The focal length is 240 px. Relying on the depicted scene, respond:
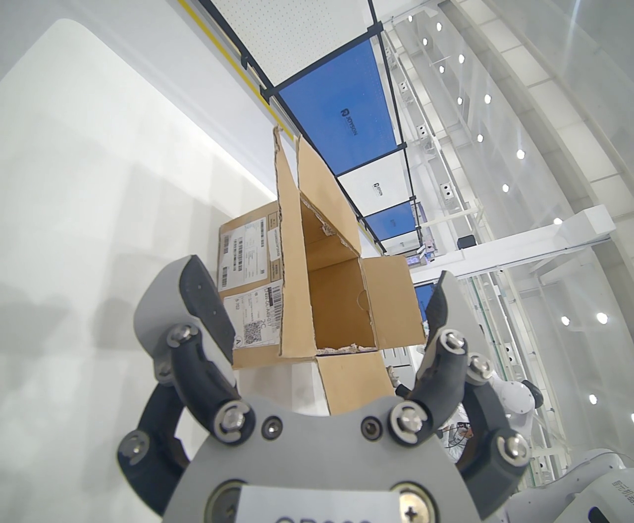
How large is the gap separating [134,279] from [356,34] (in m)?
2.45

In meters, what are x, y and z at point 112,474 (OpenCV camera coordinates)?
(-0.196, 0.198, 0.198)

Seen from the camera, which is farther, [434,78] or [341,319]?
[434,78]

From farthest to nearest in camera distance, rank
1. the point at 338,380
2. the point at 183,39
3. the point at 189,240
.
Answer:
the point at 183,39 > the point at 189,240 > the point at 338,380

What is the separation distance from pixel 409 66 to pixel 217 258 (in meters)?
8.30

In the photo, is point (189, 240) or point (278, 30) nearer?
point (189, 240)

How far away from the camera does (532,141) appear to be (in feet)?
14.28

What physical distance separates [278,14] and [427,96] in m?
6.19

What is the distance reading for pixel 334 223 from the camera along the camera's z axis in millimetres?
475

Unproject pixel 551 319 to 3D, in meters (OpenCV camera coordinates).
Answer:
(5.346, 1.342, 5.200)

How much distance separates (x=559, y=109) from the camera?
381.0 centimetres

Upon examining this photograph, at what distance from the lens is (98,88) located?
0.906 feet

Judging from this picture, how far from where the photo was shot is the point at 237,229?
382 millimetres

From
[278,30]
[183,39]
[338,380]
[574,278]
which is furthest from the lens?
[574,278]

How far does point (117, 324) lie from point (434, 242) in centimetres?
686.2

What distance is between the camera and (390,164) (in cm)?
316.6

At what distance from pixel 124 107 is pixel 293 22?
6.979 ft

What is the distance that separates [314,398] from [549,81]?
6.59 metres

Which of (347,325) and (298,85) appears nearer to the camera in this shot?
(347,325)

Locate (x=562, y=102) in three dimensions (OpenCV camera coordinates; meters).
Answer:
(4.352, -2.888, 3.794)

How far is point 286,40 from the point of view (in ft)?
5.91

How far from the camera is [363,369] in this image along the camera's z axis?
38.0 cm

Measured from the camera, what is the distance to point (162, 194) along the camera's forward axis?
0.33m
